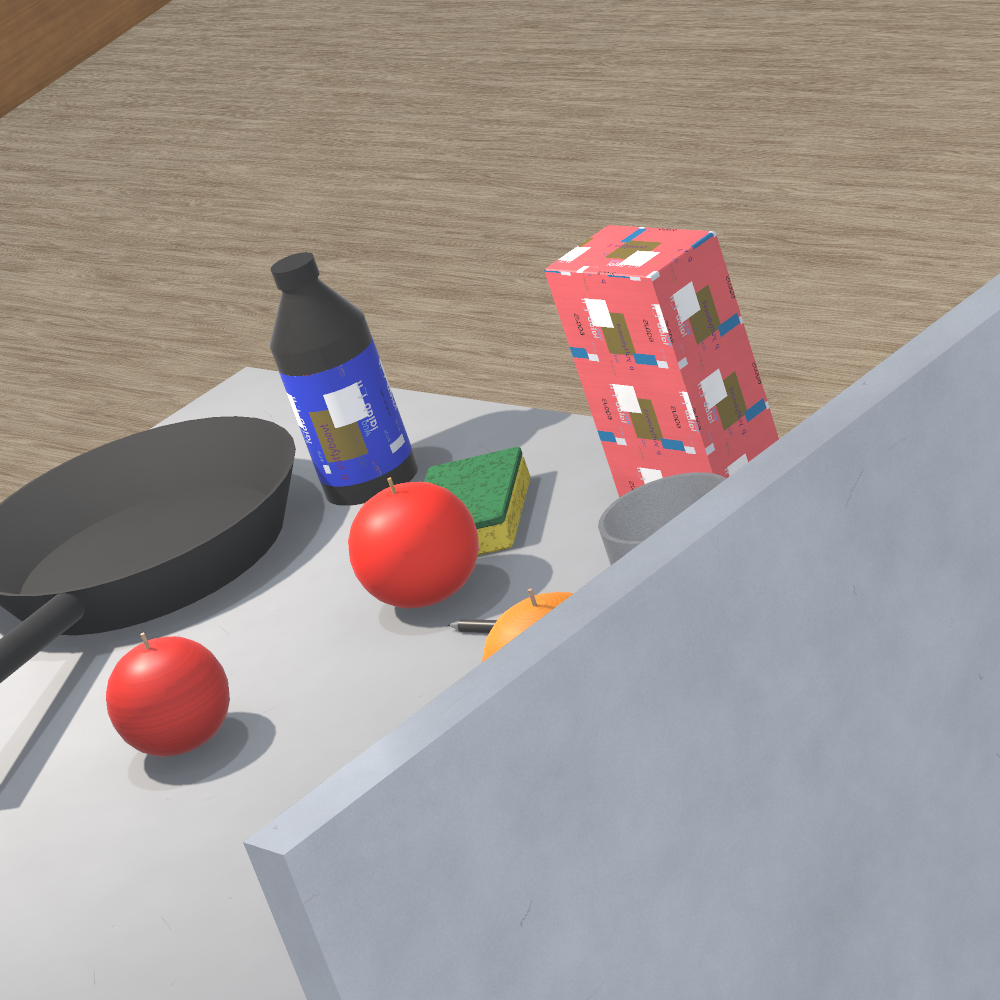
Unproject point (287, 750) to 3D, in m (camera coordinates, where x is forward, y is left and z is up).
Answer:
(1.921, 0.124, -0.147)

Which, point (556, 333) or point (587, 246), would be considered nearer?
point (587, 246)

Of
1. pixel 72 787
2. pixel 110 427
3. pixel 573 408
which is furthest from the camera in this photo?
pixel 110 427

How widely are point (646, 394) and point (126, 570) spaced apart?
41.5 cm

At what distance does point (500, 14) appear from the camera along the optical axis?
6071 mm

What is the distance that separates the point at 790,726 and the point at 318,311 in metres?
1.080

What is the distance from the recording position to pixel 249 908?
1.772 meters

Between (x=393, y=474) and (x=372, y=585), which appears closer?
(x=372, y=585)

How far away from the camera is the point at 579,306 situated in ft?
6.600

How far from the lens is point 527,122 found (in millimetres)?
5464

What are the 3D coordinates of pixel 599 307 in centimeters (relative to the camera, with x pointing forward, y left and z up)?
(199.9, -6.1, 11.7)

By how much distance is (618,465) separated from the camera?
206.7 cm

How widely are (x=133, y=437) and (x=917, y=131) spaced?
273.8cm

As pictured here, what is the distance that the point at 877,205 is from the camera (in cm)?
465.2

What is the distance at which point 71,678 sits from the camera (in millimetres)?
2101

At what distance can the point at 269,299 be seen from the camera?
5.088 meters

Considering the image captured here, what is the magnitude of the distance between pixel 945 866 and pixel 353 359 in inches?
40.95
